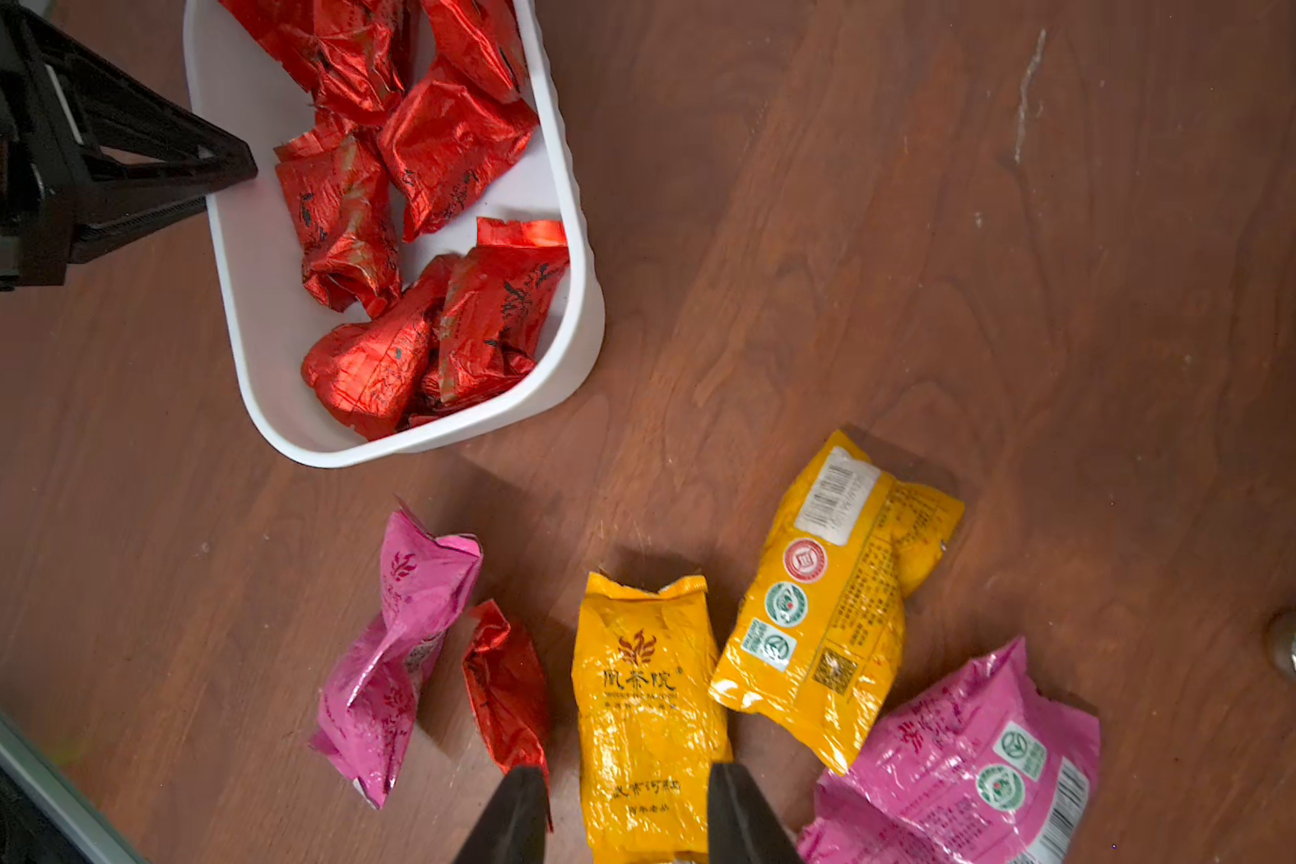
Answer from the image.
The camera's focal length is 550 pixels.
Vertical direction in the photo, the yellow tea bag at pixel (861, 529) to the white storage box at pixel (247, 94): up.
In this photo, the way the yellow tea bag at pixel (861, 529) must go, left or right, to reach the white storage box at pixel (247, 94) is left.
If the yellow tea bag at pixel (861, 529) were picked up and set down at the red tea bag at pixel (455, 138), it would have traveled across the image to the left.
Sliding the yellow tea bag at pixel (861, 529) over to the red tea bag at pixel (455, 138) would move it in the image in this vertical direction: up.
